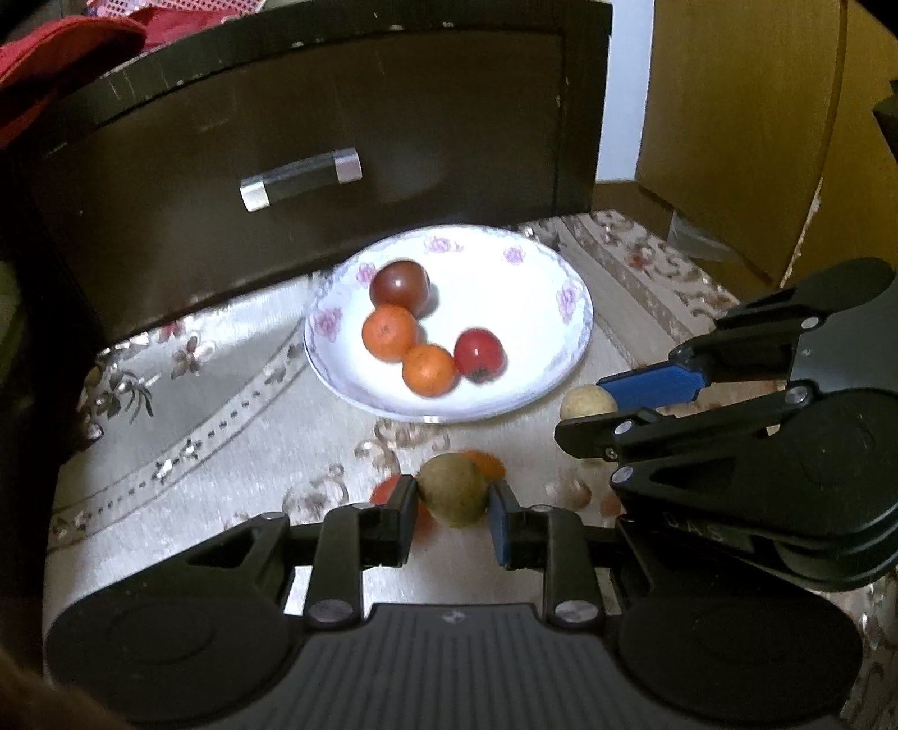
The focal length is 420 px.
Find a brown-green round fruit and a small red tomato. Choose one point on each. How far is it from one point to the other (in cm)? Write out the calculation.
Brown-green round fruit: pixel (450, 480), depth ≈ 14.3 cm
Small red tomato: pixel (478, 351), depth ≈ 23.2 cm
Offset across the image ≈ 5.5 cm
Depth offset = 23.2 − 14.3 = 8.9 cm
Distance = √(offset across the image² + depth offset²) = √(5.5² + 8.9²) = 10.5 cm
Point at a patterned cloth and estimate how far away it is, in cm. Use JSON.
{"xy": [210, 424], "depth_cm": 24.3}
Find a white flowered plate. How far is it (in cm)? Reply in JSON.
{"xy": [494, 279], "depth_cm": 30.1}
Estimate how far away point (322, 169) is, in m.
0.258
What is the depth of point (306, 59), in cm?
20.4
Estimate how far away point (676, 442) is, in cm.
11.2
